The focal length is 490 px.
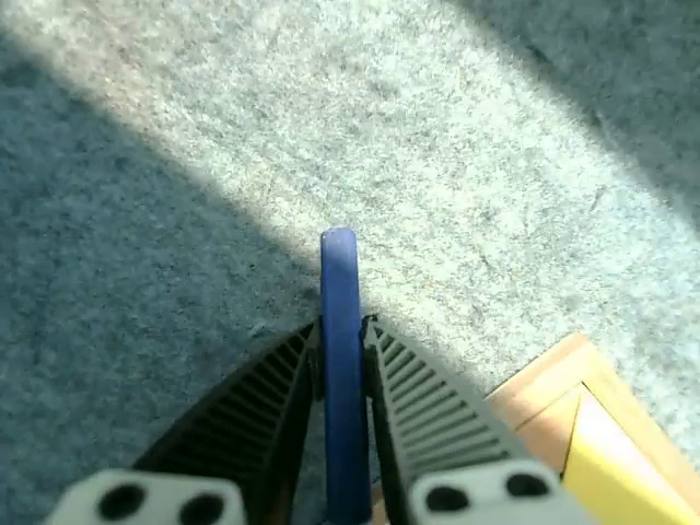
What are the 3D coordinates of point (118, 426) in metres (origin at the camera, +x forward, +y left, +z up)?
(0.159, 0.074, -0.052)

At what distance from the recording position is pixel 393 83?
0.440 ft

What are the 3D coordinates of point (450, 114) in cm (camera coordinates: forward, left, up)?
(13.8, -2.8, 4.1)

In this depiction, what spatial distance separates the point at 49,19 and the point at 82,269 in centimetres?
6.6

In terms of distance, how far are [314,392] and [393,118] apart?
76 mm

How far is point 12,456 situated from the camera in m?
0.159

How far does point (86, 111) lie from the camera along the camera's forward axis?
5.10 inches

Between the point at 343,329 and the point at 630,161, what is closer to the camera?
the point at 343,329

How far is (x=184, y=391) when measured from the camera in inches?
6.17

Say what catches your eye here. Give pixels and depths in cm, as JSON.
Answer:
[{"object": "grey carpet", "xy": [492, 164], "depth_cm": 14.3}]

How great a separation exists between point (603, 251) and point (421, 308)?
0.194 feet

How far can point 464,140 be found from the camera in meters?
0.140

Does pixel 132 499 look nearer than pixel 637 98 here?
Yes

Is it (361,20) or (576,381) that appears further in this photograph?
(576,381)

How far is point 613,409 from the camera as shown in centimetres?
16.6

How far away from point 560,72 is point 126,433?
0.558 feet

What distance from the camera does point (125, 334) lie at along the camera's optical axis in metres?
0.149

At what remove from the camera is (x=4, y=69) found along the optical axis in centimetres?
12.5
